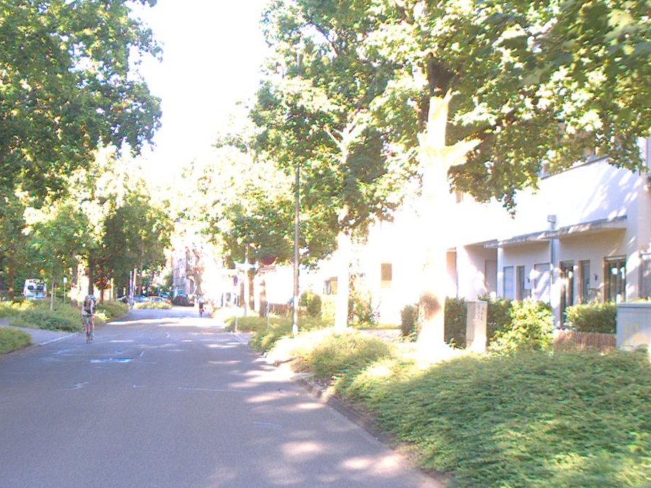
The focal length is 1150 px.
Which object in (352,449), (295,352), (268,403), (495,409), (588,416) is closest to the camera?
(588,416)

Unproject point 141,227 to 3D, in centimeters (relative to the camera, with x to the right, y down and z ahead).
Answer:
(-1181, -100, 7361)

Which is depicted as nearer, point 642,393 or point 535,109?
point 642,393

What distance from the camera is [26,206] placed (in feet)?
181

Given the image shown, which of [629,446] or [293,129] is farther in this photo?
[293,129]

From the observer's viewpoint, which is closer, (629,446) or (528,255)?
(629,446)

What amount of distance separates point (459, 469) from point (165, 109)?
80.3 feet

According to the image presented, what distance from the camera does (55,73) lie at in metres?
24.9

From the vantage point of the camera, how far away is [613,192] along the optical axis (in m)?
32.0

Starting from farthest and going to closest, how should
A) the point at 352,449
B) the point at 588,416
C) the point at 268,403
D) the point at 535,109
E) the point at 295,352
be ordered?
the point at 295,352, the point at 535,109, the point at 268,403, the point at 352,449, the point at 588,416

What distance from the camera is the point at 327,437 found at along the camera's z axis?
13.0 meters

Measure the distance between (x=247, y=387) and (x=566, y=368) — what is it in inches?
388

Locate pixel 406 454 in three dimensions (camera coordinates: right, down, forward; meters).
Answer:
(0.82, 2.05, 11.77)

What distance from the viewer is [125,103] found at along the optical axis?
31807 millimetres

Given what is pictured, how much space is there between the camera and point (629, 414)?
9809mm

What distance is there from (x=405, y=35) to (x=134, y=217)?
2284 inches

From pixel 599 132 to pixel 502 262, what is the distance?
70.5 ft

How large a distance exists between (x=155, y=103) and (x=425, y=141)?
1485 centimetres

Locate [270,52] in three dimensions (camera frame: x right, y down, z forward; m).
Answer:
(-1.57, -5.16, 32.85)

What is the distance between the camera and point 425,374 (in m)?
14.1

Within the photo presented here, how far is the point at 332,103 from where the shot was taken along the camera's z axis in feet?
94.1

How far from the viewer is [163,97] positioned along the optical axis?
3325 centimetres

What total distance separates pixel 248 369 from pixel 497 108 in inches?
356
